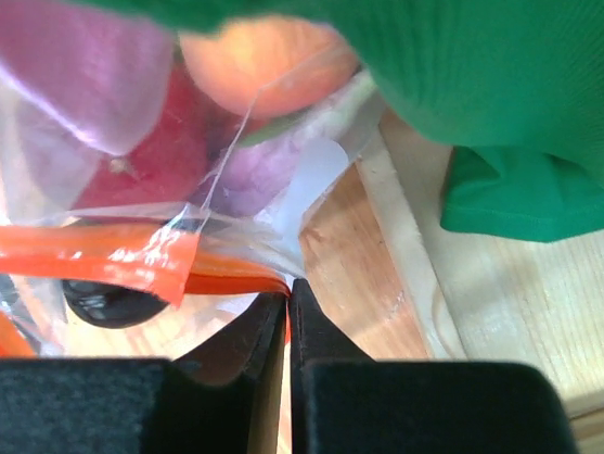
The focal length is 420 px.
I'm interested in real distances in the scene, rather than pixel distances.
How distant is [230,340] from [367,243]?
18.8cm

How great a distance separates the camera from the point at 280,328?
9.9 cm

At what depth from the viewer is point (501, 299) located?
9.98 inches

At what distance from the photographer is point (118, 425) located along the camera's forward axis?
0.030m

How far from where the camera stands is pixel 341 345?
87 millimetres

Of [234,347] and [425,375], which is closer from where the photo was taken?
[425,375]

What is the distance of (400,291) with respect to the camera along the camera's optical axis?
10.48 inches

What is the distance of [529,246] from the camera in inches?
9.88

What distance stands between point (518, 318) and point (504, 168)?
95 millimetres

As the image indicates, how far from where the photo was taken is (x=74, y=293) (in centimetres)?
22.7

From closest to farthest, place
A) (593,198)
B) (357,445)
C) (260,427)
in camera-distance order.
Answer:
(357,445)
(260,427)
(593,198)

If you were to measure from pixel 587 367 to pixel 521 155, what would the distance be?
138mm

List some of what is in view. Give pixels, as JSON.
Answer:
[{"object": "strip", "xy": [94, 253]}]

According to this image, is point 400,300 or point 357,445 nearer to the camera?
point 357,445

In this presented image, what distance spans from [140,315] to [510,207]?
0.217 metres

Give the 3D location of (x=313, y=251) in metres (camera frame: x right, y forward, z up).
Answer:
(0.008, 0.273, -0.016)

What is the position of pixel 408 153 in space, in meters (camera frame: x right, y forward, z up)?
(0.065, 0.257, 0.044)

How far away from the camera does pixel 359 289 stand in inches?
10.61
